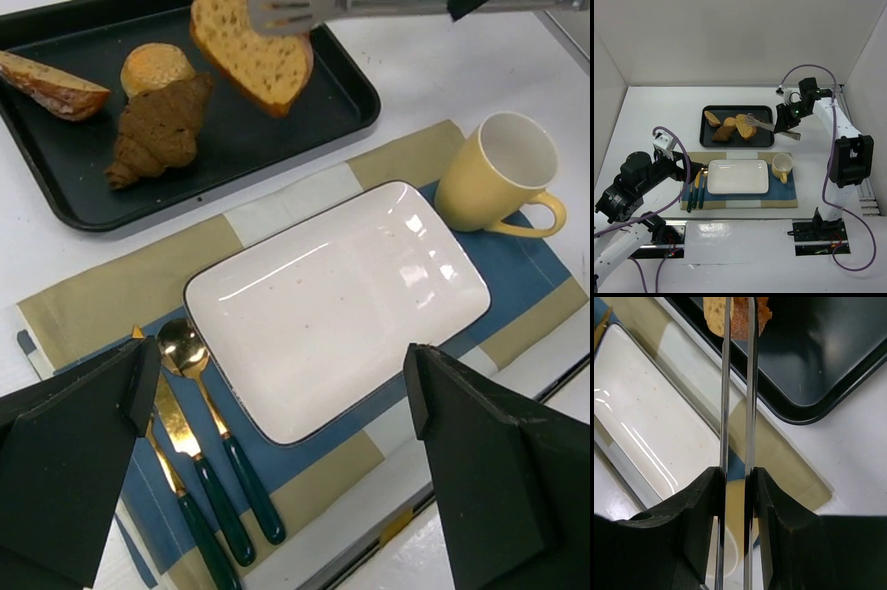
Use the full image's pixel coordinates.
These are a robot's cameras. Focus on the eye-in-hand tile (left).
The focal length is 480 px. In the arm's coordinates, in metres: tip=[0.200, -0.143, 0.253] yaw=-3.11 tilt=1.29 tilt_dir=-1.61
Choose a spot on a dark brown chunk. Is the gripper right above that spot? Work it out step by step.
Dark brown chunk: at (157, 129)
Spot straight below the gripper: (216, 441)
Offset right in the image: about -0.069 m
Offset up in the image: about 0.243 m
Image right, in the arm's axes = (cos(yaw), sin(yaw)) = (cos(-3.11), sin(-3.11)) = (-1.000, -0.032)
Image up, in the arm's axes = (-sin(yaw), cos(yaw)) = (0.032, -1.000)
Move = offset right * image right + offset up * image up = -0.069 * (-1.000, -0.032) + 0.243 * (0.032, -1.000) = (0.077, -0.241) m
New position = tip + move = (0.200, -0.143) + (0.077, -0.241) = (0.277, -0.384) m
Length of the move = sqrt(0.077^2 + (-0.241)^2) = 0.253 m
Lined up (within 0.02 m)? 0.253 >= 0.02, so no
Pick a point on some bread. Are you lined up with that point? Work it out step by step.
Bread: at (256, 55)
Spot straight below the gripper: (216, 441)
Offset right in the image: about 0.005 m
Offset up in the image: about 0.308 m
Image right, in the arm's axes = (cos(yaw), sin(yaw)) = (cos(-3.11), sin(-3.11)) = (-1.000, -0.032)
Image up, in the arm's axes = (-sin(yaw), cos(yaw)) = (0.032, -1.000)
Move = offset right * image right + offset up * image up = 0.005 * (-1.000, -0.032) + 0.308 * (0.032, -1.000) = (0.005, -0.308) m
New position = tip + move = (0.200, -0.143) + (0.005, -0.308) = (0.205, -0.451) m
Length of the move = sqrt(0.005^2 + (-0.308)^2) = 0.308 m
Lined up (within 0.02 m)? 0.308 >= 0.02, so no
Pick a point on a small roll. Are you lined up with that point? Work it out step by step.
Small roll: at (157, 68)
Spot straight below the gripper: (216, 441)
Offset right in the image: about -0.079 m
Offset up in the image: about 0.319 m
Image right, in the arm's axes = (cos(yaw), sin(yaw)) = (cos(-3.11), sin(-3.11)) = (-1.000, -0.032)
Image up, in the arm's axes = (-sin(yaw), cos(yaw)) = (0.032, -1.000)
Move = offset right * image right + offset up * image up = -0.079 * (-1.000, -0.032) + 0.319 * (0.032, -1.000) = (0.089, -0.316) m
New position = tip + move = (0.200, -0.143) + (0.089, -0.316) = (0.289, -0.459) m
Length of the move = sqrt(0.089^2 + (-0.316)^2) = 0.328 m
Lined up (within 0.02 m)? 0.328 >= 0.02, so no
